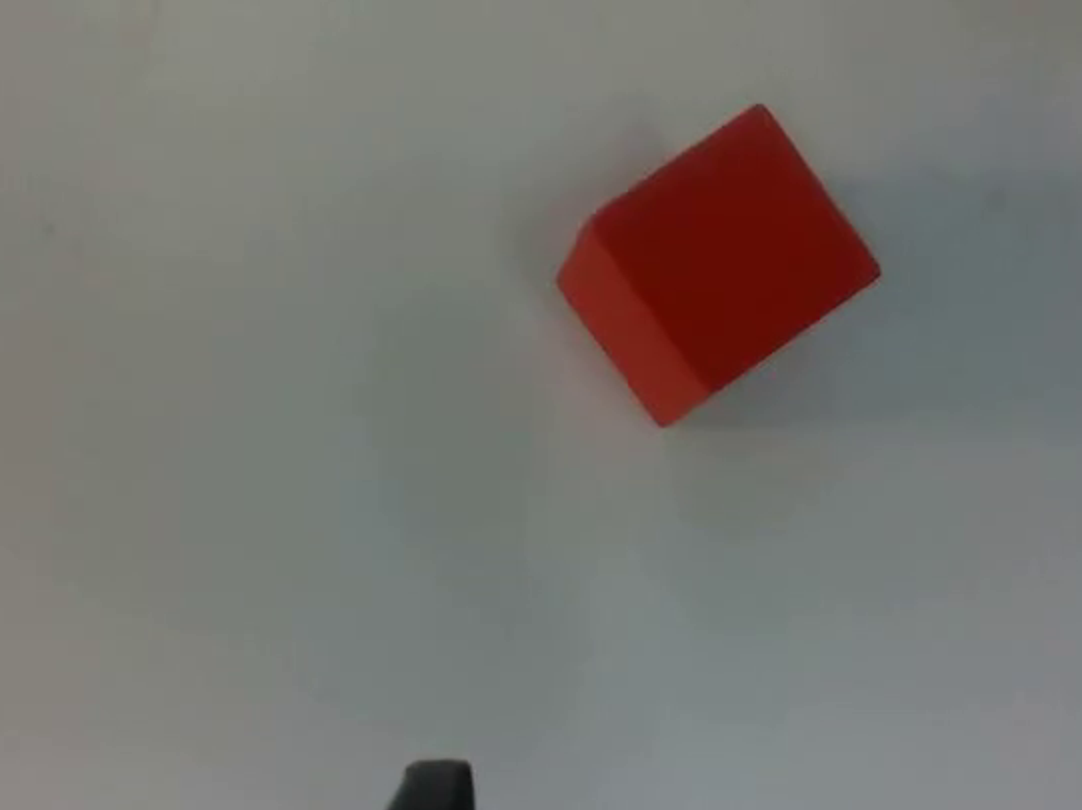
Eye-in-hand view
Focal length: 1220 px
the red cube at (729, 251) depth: 275 millimetres
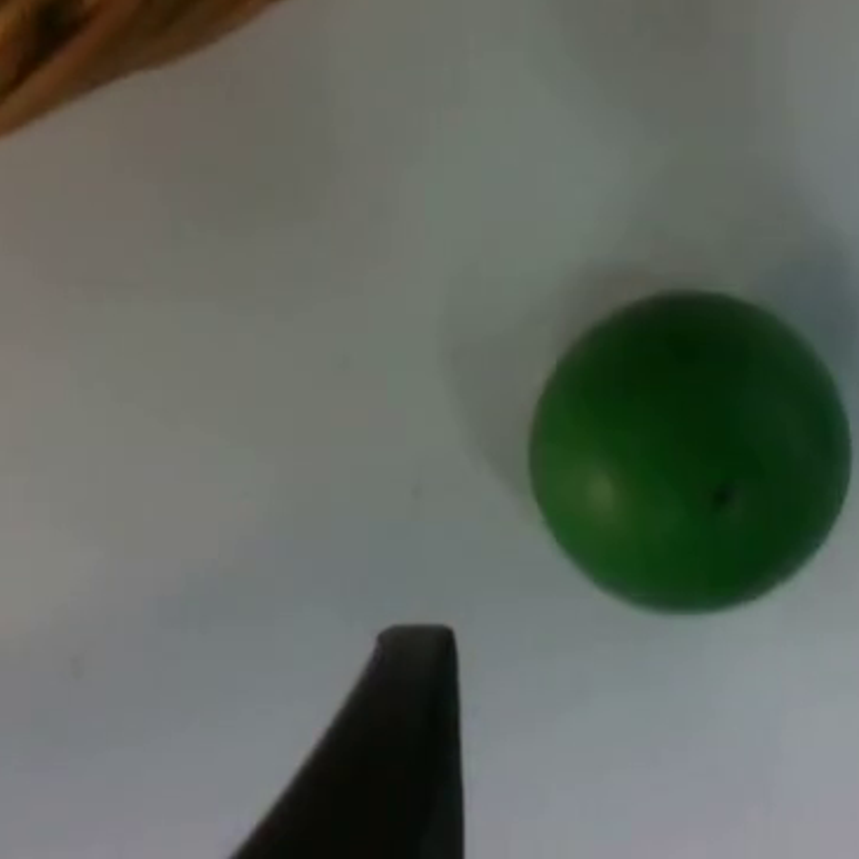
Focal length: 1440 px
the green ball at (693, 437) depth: 182 millimetres
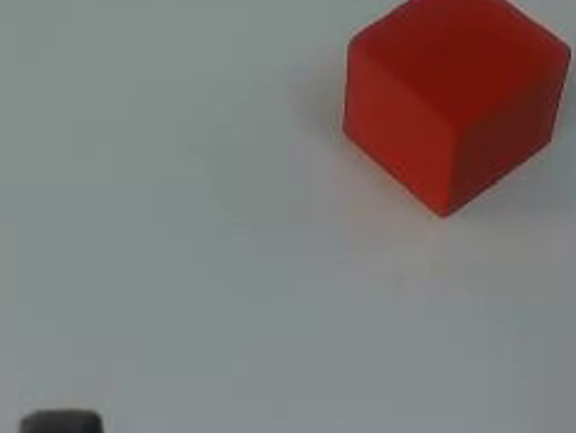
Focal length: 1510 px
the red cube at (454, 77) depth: 454 millimetres
